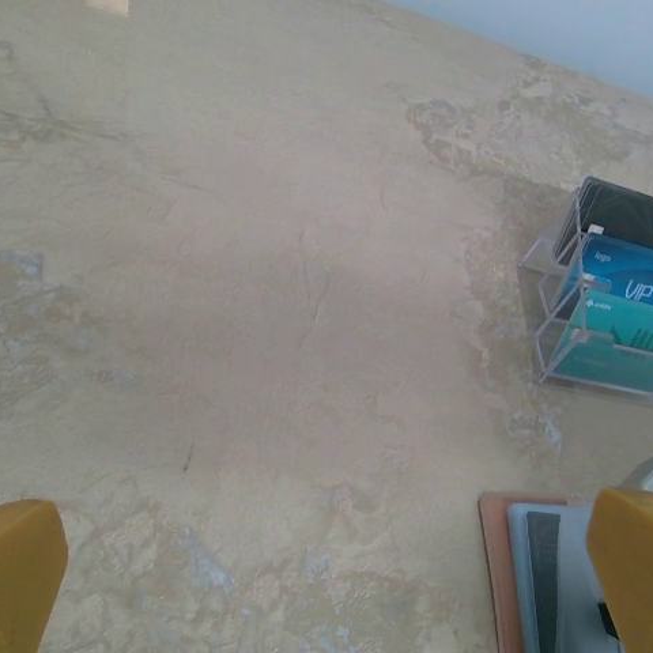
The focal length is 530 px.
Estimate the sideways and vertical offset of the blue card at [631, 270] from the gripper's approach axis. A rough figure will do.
21 cm right; 5 cm down
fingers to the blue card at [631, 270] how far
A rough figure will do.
33 cm
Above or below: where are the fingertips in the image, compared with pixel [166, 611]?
above
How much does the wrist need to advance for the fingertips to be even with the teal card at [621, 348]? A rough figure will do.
22 cm
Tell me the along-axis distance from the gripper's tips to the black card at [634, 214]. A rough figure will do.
28 cm
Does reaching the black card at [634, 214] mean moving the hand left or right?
right
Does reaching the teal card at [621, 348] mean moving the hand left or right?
right
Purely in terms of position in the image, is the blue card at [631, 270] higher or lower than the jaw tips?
higher
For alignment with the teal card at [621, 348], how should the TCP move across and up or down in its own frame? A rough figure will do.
19 cm right; 9 cm down
